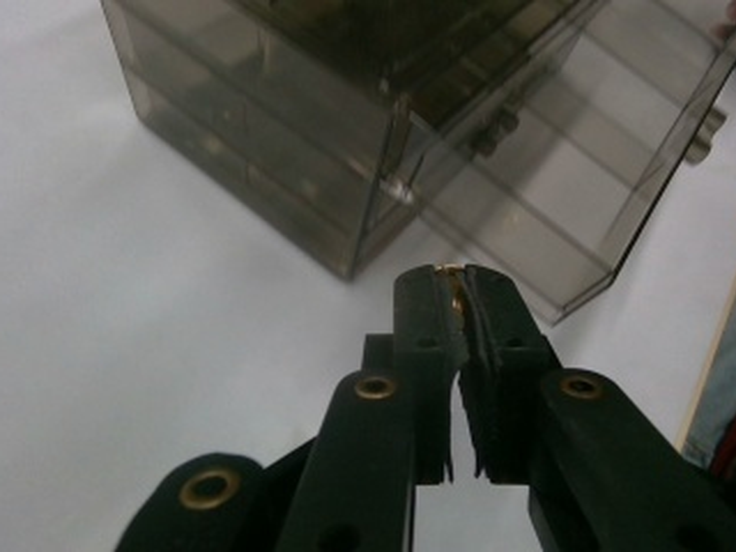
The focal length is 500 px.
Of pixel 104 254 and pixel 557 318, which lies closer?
pixel 557 318

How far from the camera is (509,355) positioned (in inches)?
2.96

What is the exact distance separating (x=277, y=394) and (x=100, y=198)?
11.6cm

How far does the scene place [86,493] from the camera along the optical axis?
0.560 feet

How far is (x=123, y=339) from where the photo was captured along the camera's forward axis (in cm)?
19.6

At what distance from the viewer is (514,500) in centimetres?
19.4

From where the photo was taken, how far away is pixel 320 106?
0.155 metres

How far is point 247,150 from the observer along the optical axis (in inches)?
7.93

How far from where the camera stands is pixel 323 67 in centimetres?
14.4

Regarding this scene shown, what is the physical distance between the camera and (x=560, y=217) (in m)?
0.267

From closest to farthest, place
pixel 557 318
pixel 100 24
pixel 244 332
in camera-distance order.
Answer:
pixel 557 318 < pixel 244 332 < pixel 100 24

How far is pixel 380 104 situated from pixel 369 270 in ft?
0.331

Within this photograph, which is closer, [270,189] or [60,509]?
[60,509]

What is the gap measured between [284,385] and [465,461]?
7.9 cm

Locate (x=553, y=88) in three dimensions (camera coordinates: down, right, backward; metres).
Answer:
(-0.122, 0.121, -0.317)

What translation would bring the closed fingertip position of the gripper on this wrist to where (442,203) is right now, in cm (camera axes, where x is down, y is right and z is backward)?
(-3.1, 0.6, -4.6)

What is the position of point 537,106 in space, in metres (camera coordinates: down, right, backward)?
(-0.106, 0.106, -0.305)

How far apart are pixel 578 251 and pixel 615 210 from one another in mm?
167

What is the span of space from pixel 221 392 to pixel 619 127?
0.938 feet

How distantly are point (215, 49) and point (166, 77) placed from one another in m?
0.044

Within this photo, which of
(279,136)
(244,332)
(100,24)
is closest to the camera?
(279,136)

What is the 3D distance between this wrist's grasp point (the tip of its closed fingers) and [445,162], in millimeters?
54

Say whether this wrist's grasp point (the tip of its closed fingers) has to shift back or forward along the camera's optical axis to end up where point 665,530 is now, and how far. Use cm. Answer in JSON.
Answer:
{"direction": "back", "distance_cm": 6.6}

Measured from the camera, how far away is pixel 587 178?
11.25 inches

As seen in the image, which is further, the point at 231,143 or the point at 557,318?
the point at 231,143

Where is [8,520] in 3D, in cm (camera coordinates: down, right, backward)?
(7.7, -11.3, -16.4)

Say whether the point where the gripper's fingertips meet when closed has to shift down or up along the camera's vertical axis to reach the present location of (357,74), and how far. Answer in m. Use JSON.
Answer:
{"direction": "up", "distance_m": 0.066}
